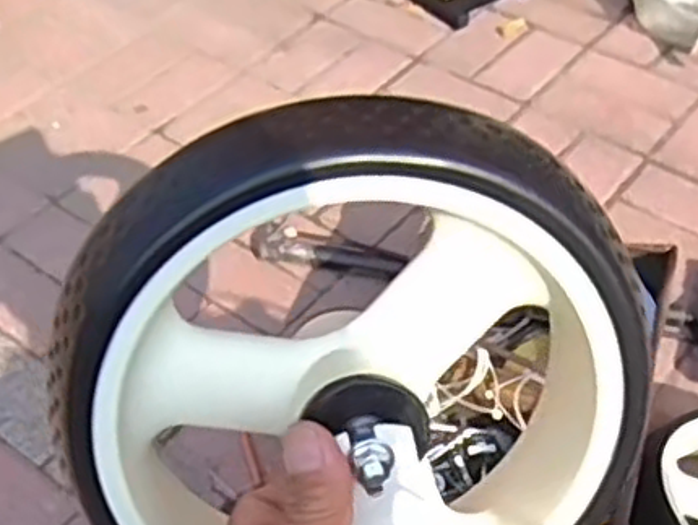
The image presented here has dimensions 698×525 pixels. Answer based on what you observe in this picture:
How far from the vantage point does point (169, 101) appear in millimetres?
1452

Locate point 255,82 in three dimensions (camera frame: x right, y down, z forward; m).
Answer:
(-0.144, -0.272, 1.487)

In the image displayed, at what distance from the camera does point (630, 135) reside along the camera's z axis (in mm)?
1427

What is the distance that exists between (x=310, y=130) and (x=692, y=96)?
129.7cm

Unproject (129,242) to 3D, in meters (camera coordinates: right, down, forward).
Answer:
(-0.078, -0.007, 0.337)

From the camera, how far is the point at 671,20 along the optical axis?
61.09 inches

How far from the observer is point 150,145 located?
4.578 feet

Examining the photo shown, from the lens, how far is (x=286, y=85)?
148.0 centimetres

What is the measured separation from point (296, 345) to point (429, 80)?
1178 mm

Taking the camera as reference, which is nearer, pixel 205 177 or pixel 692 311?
pixel 205 177

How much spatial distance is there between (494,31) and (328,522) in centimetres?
136.7

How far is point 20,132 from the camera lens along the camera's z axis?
4.556ft

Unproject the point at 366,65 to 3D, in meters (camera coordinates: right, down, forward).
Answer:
(0.024, -0.302, 1.523)

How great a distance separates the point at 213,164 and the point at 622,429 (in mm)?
193

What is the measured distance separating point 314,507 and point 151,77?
1.253 metres

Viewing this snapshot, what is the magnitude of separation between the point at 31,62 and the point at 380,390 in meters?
1.297

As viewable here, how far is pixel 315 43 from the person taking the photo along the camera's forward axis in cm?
155.3

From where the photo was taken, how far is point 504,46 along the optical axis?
1.566 m

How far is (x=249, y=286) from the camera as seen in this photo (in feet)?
3.949
